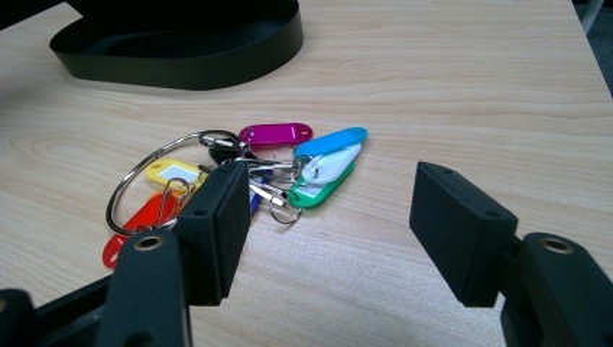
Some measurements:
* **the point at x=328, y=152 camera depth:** 18.7 centimetres.
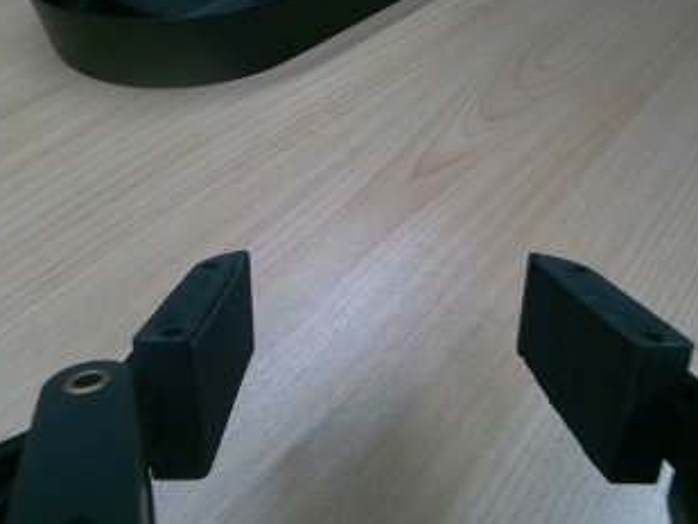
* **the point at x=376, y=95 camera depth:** 21.4 centimetres.
